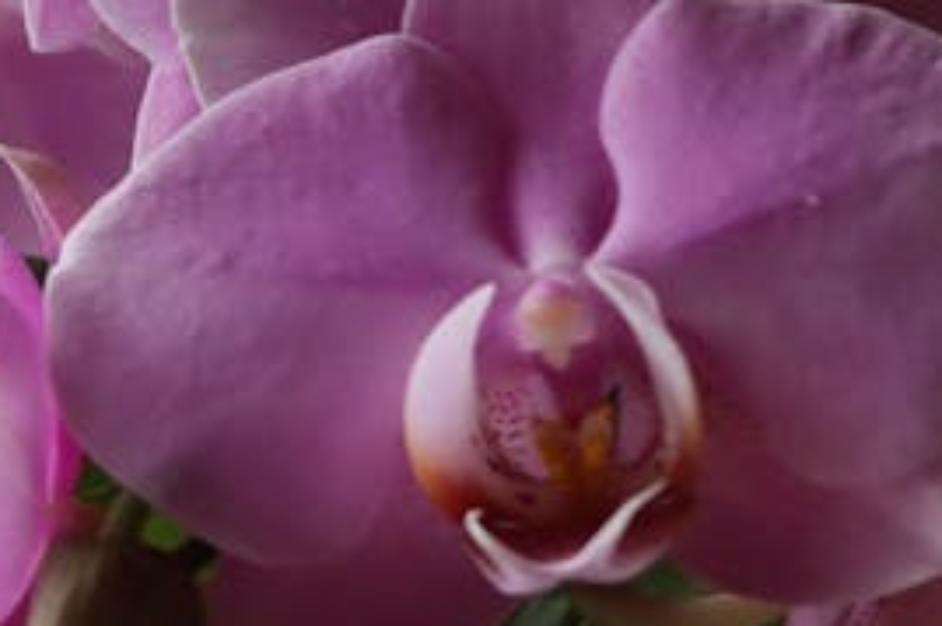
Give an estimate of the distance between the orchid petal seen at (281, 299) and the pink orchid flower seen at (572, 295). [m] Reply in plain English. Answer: Roughly 0.025 meters in a straight line.
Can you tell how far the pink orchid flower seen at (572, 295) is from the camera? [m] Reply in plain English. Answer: The pink orchid flower seen at (572, 295) sits about 0.543 meters away.
